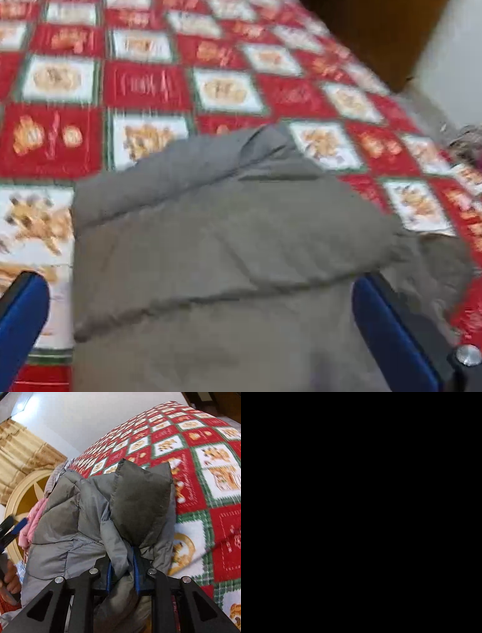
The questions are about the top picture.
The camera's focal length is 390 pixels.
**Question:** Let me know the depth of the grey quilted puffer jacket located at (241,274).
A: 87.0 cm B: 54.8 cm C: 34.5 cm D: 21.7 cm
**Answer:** D

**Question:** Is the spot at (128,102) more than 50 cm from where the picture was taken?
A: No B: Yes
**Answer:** A

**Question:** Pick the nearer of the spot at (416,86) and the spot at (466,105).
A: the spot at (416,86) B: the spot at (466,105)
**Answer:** B

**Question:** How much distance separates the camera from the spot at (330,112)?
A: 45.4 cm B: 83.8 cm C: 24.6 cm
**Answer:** A

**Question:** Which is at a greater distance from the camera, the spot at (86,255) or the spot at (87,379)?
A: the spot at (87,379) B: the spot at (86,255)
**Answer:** B

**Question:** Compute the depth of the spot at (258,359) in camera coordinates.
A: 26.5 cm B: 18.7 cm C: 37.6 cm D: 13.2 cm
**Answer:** B

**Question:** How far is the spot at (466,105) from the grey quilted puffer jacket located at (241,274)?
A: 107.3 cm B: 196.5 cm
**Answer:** B

